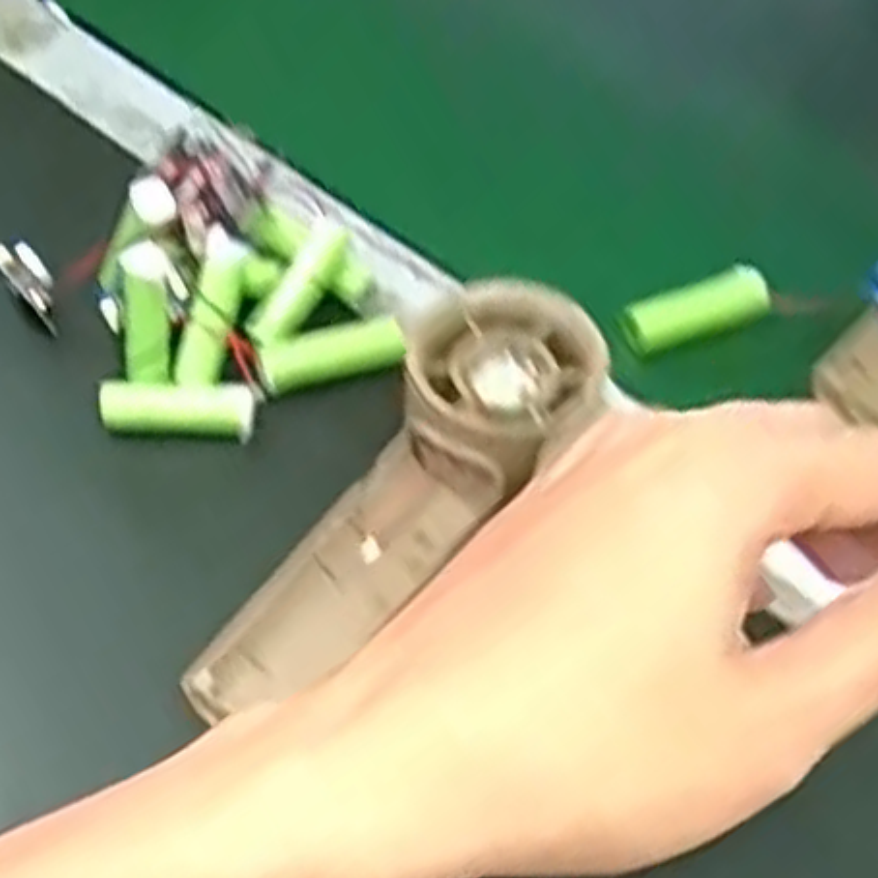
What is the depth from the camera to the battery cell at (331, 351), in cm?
44.5
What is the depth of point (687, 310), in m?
0.451
